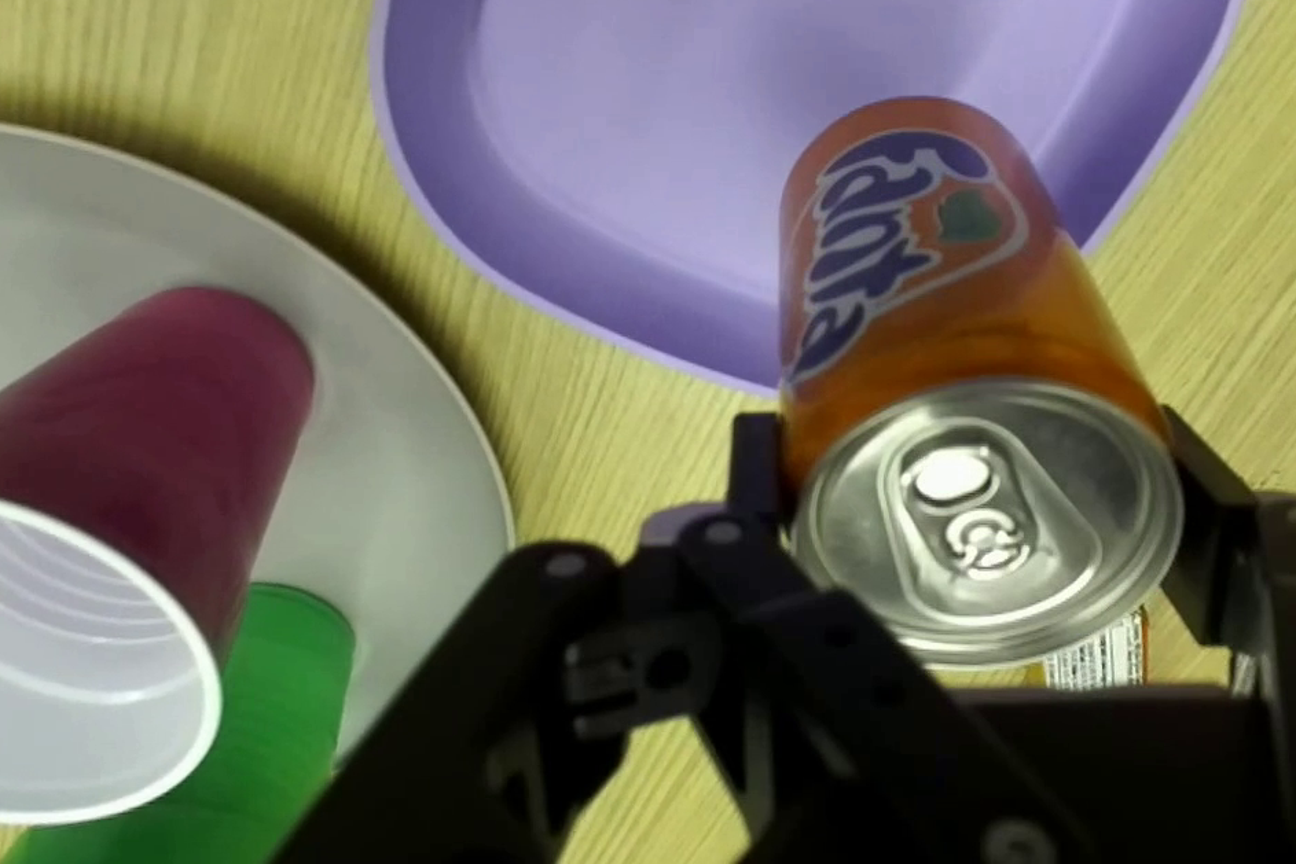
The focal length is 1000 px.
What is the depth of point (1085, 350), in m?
0.135
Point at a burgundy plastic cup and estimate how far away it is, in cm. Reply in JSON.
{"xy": [79, 504], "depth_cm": 19.0}
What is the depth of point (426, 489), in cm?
32.7
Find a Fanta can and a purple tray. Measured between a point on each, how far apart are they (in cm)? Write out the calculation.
Fanta can: pixel (976, 429), depth: about 13.3 cm
Purple tray: pixel (641, 24), depth: about 25.6 cm
Gap across the image: about 11.2 cm
Depth gap = 25.6 - 13.3 = 12.3 cm
Distance = sqrt(gap across the image^2 + depth gap^2) = sqrt(11.2^2 + 12.3^2) = 16.6 cm
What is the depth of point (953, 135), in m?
0.187
